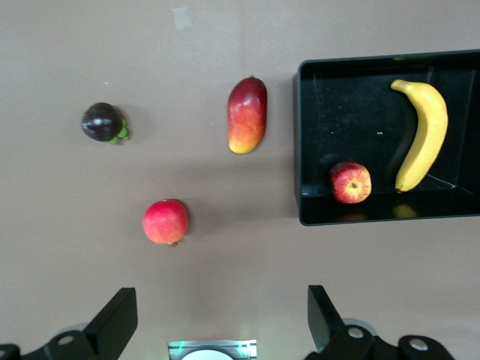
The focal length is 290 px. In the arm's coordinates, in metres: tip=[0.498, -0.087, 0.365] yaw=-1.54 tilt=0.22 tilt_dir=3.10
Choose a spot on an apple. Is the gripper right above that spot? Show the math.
Apple: pixel (350, 180)
Where the gripper would land: (239, 155)
Error right in the picture ≈ 0.181 m
Error up in the picture ≈ -0.034 m
Picture right, in the arm's axes = (cos(yaw), sin(yaw)) = (cos(-1.54), sin(-1.54)) = (0.031, -1.000)
Picture up, in the arm's axes = (-sin(yaw), cos(yaw)) = (1.000, 0.031)
Move = error right * picture right + error up * picture up = 0.181 * (0.031, -1.000) + (-0.034) * (1.000, 0.031) = (-0.028, -0.182) m
Goal = tip + move = (0.498, -0.087) + (-0.028, -0.182) = (0.470, -0.269) m
Distance to move = sqrt((-0.028)^2 + (-0.182)^2) = 0.184 m
Lined up (within 0.02 m)? 0.184 >= 0.02, so no
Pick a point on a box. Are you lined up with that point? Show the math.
Box: pixel (350, 118)
Where the gripper would land: (239, 155)
Error right in the picture ≈ 0.193 m
Error up in the picture ≈ 0.061 m
Picture right, in the arm's axes = (cos(yaw), sin(yaw)) = (cos(-1.54), sin(-1.54)) = (0.031, -1.000)
Picture up, in the arm's axes = (-sin(yaw), cos(yaw)) = (1.000, 0.031)
Move = error right * picture right + error up * picture up = 0.193 * (0.031, -1.000) + 0.061 * (1.000, 0.031) = (0.067, -0.191) m
Goal = tip + move = (0.498, -0.087) + (0.067, -0.191) = (0.565, -0.278) m
Distance to move = sqrt(0.067^2 + (-0.191)^2) = 0.202 m
Lined up (within 0.02 m)? 0.202 >= 0.02, so no
